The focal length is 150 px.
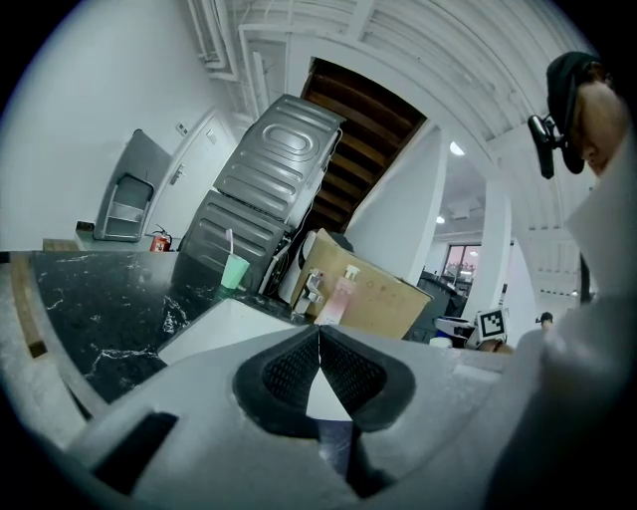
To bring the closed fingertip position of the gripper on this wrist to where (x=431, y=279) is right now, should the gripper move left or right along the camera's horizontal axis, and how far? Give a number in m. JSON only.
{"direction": "right", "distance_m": 0.876}

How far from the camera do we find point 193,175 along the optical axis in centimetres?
187.6

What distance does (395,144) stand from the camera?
138.3 centimetres

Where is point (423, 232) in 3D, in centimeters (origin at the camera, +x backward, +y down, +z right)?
(-89.0, -12.6, 70.3)

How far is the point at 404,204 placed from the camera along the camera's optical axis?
1.250 metres

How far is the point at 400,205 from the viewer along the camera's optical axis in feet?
4.304

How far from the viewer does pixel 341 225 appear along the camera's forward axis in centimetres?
255.3

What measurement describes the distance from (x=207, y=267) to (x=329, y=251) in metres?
0.469

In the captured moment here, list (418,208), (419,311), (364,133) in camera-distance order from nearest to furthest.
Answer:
(419,311) < (418,208) < (364,133)

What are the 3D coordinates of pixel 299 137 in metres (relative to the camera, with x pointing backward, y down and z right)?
(-0.778, -0.684, -0.120)

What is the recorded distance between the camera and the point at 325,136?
2.653ft

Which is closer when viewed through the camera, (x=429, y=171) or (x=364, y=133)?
(x=429, y=171)

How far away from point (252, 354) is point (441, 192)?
139.8 centimetres

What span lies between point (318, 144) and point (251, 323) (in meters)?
0.969

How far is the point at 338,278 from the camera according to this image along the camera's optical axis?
19.35 inches

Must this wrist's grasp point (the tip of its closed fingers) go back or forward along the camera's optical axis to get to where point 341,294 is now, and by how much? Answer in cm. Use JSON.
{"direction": "forward", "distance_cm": 36.1}

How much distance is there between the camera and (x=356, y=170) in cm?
178.8

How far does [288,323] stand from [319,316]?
10.7 cm

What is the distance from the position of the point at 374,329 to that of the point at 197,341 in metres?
0.631

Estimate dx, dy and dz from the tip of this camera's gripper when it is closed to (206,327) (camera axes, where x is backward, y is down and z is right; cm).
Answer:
(-13.7, 10.3, -23.8)

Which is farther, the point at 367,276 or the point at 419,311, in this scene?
the point at 419,311

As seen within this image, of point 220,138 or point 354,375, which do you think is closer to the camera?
point 354,375

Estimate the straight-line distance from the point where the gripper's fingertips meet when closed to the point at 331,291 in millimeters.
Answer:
390

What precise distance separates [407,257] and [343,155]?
5.032 feet

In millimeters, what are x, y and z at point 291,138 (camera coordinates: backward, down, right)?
(-770, -672, -166)

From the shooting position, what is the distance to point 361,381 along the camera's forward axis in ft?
0.210

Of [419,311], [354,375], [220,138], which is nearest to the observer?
[354,375]
